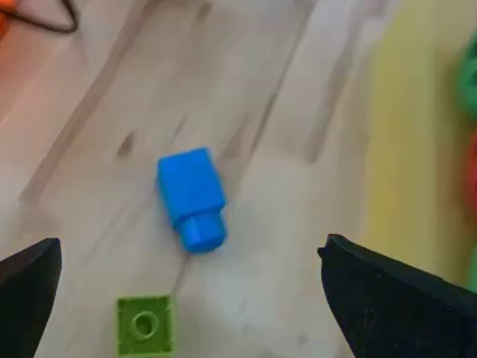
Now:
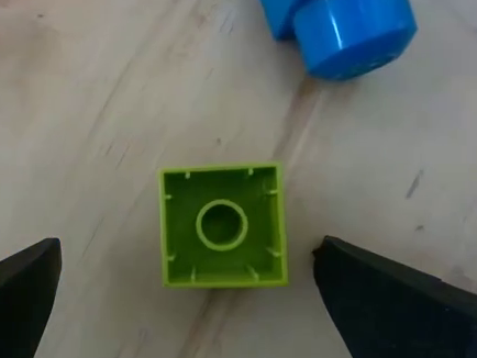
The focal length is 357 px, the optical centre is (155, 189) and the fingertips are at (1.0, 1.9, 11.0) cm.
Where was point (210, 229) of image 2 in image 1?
[140, 328]
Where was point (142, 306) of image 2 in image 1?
out of view
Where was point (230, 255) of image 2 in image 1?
[149, 341]
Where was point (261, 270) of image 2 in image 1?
[164, 346]
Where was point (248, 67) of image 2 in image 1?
[159, 245]
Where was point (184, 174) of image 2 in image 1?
[126, 299]
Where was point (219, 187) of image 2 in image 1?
[144, 305]
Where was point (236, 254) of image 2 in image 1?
[152, 340]
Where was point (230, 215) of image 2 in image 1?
[149, 320]
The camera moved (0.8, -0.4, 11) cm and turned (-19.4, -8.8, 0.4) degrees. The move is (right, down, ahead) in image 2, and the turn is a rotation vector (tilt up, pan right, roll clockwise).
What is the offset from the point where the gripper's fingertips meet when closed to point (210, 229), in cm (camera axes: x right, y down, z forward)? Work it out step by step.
Same point in image 1: (140, 328)
Lens distortion: small
With the camera's turn undone = (140, 328) rotated by (19.4, 8.8, -0.4) degrees = (195, 201)
Shift in y = 201 − 229 = -28 px
Pixels from centre = 201 − 189 = 12 px
Depth = (focal length × move down − pixels from centre × move ahead) / shift = (357 × (-0.4) − 12 × 11) / (-28) = (-142.8 − 132) / (-28) = -274.8 / (-28) = 9.8 cm
Right of the camera = (x − centre x) × depth / focal length = (210 − 155) × 9.8 / 357 = 1.5 cm
Down from the camera = (y − centre y) × depth / focal length = (229 − 189) × 9.8 / 357 = 1.1 cm
Offset = (right, down, depth) − fingertips = (1.5, 1.1, 9.8) − (1.0, 1.9, 11.0) = (0.5, -0.8, -1.2) cm
If I closed now, would that point be between the fingertips? maybe
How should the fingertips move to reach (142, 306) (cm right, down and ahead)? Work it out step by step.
Same point in image 1: out of view, so can't triangulate
Estimated depth ≈ 11.6 cm
Right of the camera = (x − centre x) × depth / focal length = (142 − 155) × 11.6 / 357 = -0.4 cm
Down from the camera = (y − centre y) × depth / focal length = (306 − 189) × 11.6 / 357 = 3.8 cm
Offset = (right, down, depth) − fingertips = (-0.4, 3.8, 11.6) − (1.0, 1.9, 11.0) = (-1.4, 1.9, 0.6) cm
If I closed now, would that point be between the fingertips? no
